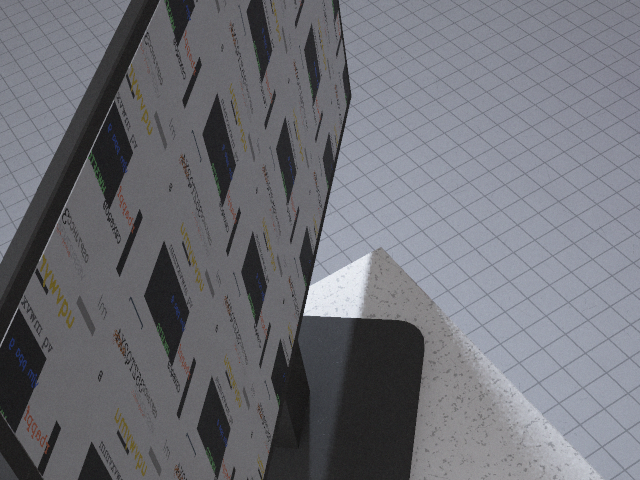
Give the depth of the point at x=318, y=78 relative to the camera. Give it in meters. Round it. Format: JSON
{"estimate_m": 0.79}
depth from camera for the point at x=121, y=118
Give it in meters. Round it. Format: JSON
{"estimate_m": 0.41}
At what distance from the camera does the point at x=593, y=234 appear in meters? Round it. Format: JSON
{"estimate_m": 1.86}
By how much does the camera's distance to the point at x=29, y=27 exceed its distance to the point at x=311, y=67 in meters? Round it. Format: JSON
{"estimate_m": 1.82}
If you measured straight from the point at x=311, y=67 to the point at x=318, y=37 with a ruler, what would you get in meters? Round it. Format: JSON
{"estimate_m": 0.03}
